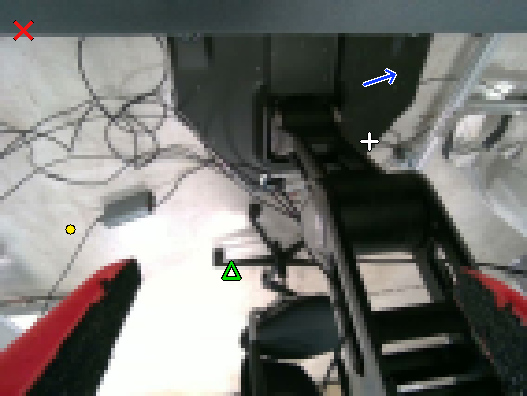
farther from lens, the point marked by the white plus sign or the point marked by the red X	the point marked by the white plus sign
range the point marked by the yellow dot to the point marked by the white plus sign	1.291 m
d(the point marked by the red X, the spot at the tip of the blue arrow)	0.835 m
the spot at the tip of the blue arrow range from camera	0.796 m
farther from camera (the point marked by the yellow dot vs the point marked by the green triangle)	the point marked by the green triangle
